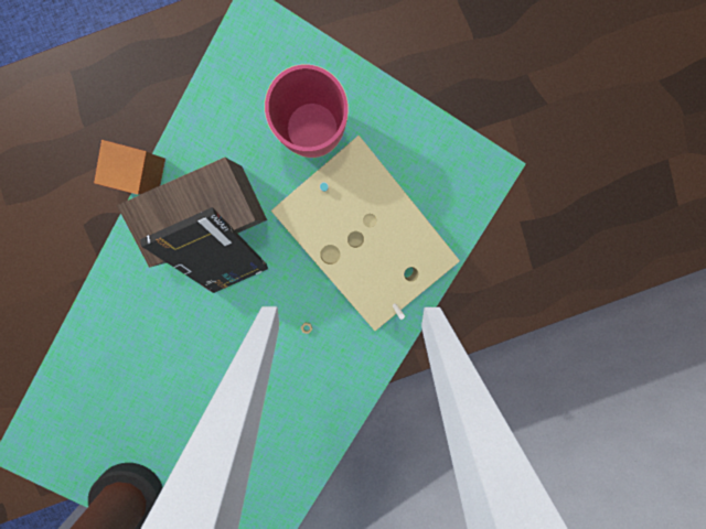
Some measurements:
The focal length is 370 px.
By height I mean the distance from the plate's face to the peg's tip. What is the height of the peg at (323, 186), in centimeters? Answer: 1
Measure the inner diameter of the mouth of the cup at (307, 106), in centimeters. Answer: 7
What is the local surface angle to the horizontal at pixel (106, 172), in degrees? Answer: 0
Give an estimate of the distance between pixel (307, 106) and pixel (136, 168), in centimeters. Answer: 21
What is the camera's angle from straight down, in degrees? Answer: 7
